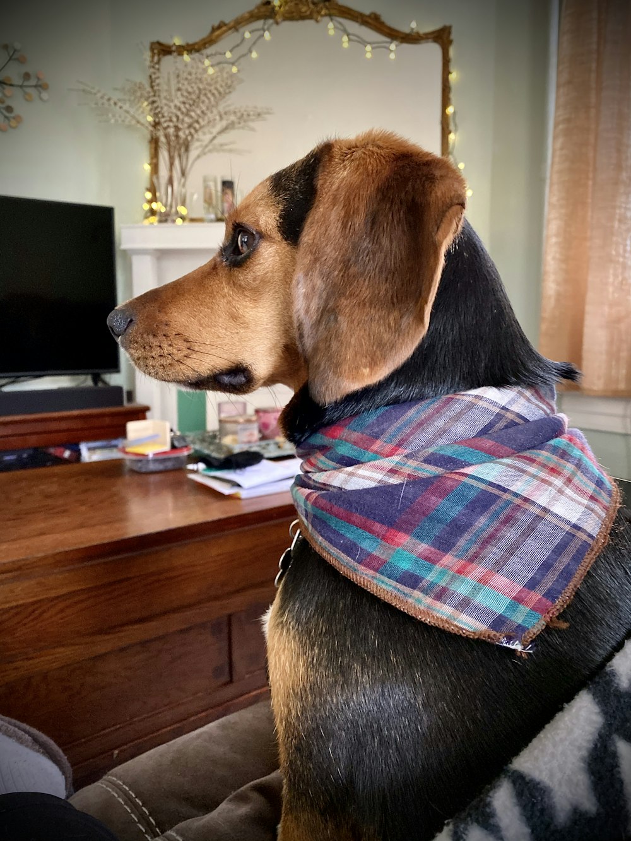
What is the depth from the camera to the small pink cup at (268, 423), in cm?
225.8
